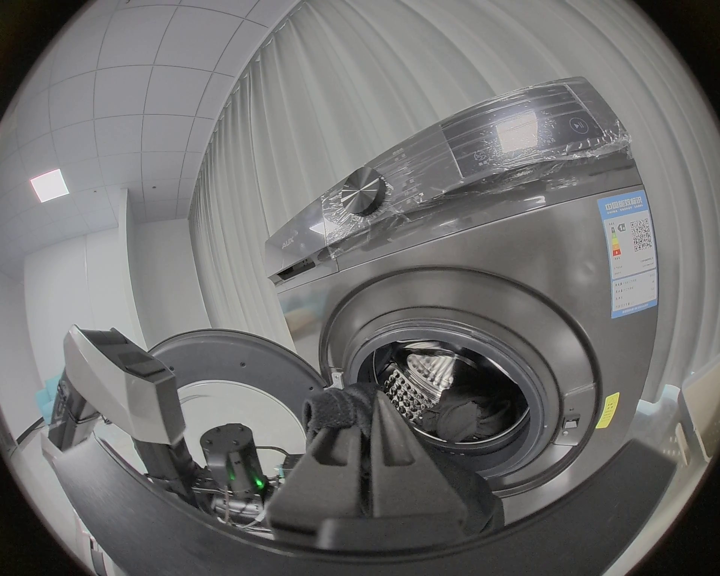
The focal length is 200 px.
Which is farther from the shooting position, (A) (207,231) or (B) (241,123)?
(A) (207,231)

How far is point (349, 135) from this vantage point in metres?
0.676

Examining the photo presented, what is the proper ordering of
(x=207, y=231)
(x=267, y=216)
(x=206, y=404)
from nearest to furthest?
(x=206, y=404), (x=267, y=216), (x=207, y=231)

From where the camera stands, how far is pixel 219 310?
2.304 metres

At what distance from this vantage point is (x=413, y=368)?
592mm

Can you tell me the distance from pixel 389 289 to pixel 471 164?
0.167 meters

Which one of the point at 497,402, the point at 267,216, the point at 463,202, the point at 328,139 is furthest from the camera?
the point at 267,216

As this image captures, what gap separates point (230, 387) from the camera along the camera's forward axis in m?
0.268

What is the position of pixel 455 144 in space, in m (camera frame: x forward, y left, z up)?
(0.152, -0.093, 0.139)

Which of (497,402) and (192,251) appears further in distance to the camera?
(192,251)

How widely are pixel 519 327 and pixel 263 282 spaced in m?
1.382

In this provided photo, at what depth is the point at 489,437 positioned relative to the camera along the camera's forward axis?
27.4 centimetres

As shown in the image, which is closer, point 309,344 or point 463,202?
point 463,202

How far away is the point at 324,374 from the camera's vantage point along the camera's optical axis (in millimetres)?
375

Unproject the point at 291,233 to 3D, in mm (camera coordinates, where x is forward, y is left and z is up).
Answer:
(331, 123, 97)

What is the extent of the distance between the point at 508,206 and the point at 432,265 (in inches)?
3.70

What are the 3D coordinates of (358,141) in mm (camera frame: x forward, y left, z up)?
(664, 9, 583)

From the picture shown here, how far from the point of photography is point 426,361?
562 millimetres

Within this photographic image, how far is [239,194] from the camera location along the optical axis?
127.5cm

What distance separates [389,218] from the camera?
0.207 m

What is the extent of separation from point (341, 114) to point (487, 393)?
110.4 cm

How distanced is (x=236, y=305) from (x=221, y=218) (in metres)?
0.883

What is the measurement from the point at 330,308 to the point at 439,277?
0.590 feet
